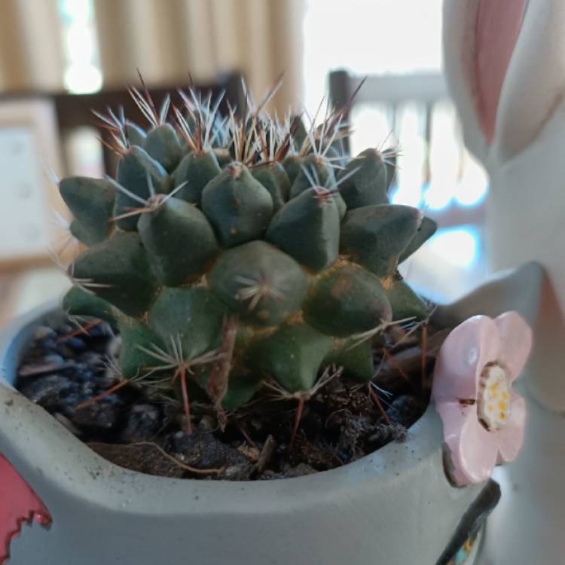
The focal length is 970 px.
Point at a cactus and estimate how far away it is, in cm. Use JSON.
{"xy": [240, 251], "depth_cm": 15.0}
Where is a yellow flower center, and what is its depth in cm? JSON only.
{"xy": [493, 398], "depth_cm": 16.6}
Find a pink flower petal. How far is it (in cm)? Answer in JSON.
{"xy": [465, 358], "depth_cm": 16.3}
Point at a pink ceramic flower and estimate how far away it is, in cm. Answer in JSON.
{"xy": [481, 393], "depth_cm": 16.4}
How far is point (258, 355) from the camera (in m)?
0.16
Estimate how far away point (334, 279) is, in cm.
15.4
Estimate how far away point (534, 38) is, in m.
0.17
